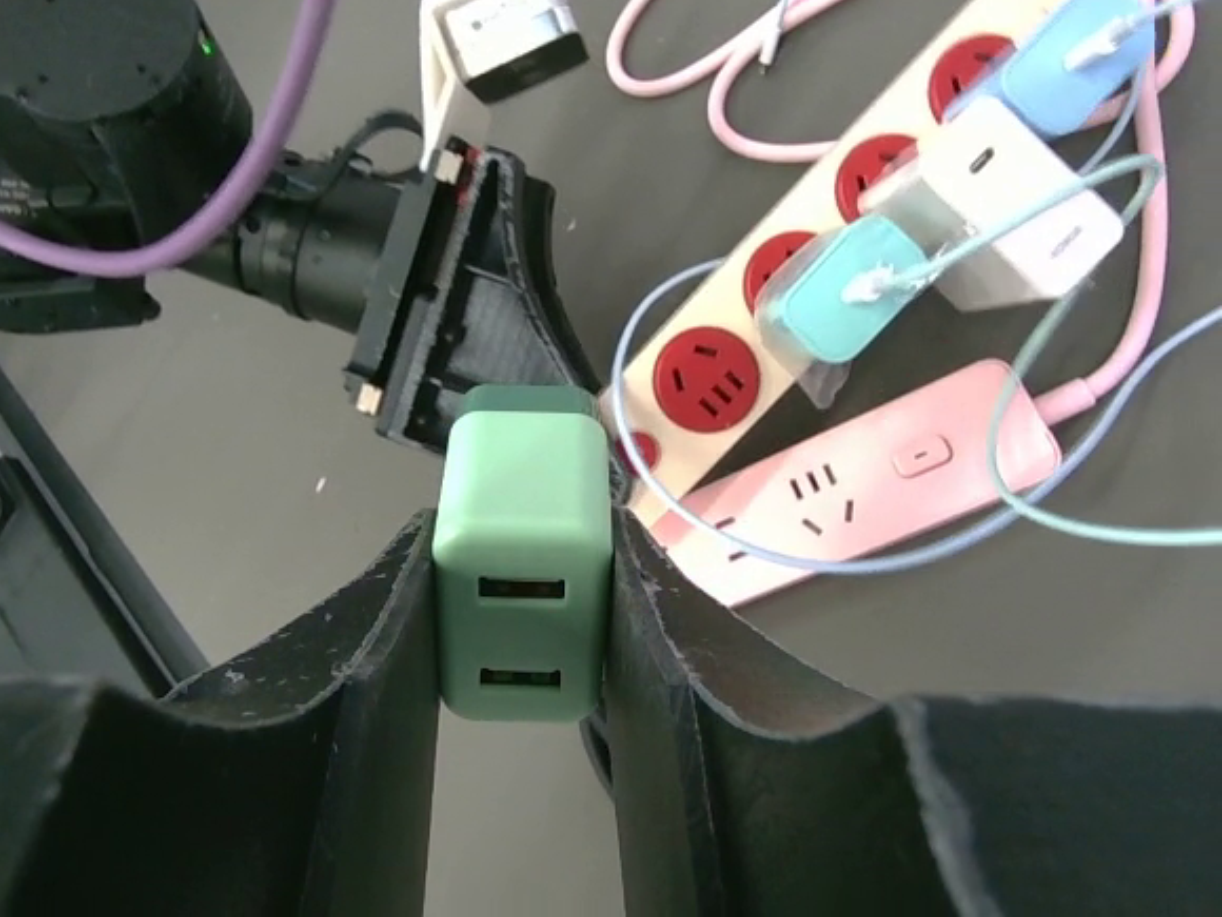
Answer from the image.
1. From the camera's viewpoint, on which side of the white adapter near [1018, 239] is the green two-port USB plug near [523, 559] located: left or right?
left
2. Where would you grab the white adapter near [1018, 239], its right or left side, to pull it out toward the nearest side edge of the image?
right
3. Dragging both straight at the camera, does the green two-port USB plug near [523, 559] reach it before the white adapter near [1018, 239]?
yes
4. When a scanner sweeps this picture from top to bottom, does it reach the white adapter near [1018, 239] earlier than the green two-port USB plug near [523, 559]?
yes
